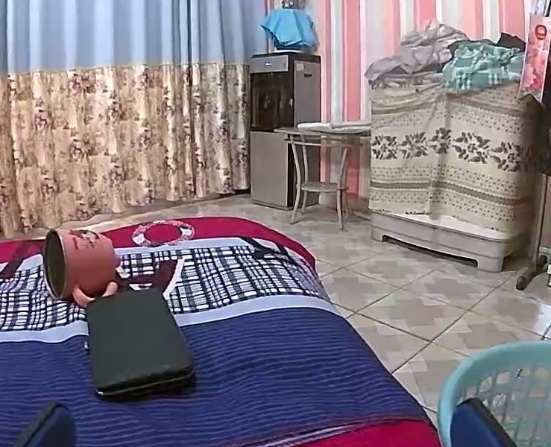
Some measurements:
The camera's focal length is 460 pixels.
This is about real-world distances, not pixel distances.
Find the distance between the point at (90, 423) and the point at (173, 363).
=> Around 8 cm.
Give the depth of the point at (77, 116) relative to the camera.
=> The depth is 248 cm.
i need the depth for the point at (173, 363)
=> Looks like 33 cm.
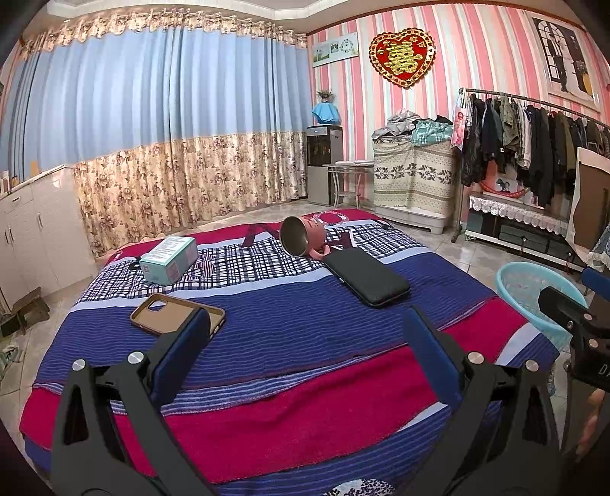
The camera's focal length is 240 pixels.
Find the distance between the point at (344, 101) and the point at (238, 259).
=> Around 294 cm.
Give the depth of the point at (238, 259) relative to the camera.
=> The depth is 43 cm.
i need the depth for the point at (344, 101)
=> Looks like 262 cm.
